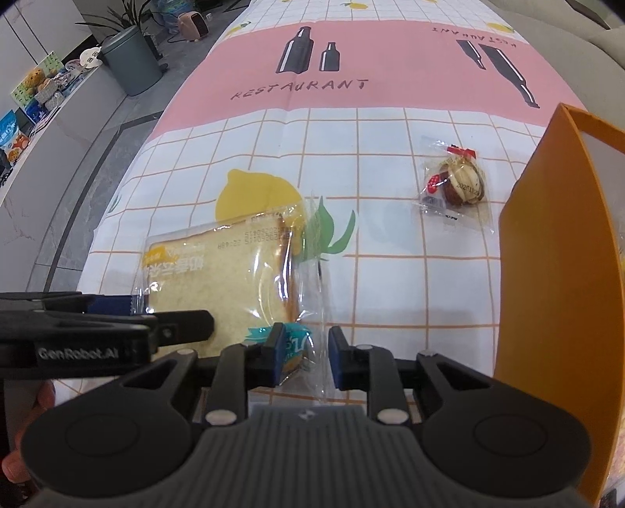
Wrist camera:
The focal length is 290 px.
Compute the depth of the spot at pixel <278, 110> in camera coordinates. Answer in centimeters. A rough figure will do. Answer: about 28 cm
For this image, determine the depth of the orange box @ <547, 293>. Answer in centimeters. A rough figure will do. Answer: about 11 cm
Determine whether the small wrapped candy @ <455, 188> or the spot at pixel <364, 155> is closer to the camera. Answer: the small wrapped candy @ <455, 188>
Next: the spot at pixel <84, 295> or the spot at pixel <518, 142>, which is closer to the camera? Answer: the spot at pixel <84, 295>
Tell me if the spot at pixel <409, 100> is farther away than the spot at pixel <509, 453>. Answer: yep
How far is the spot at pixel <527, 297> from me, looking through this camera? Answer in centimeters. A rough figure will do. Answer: about 13 cm
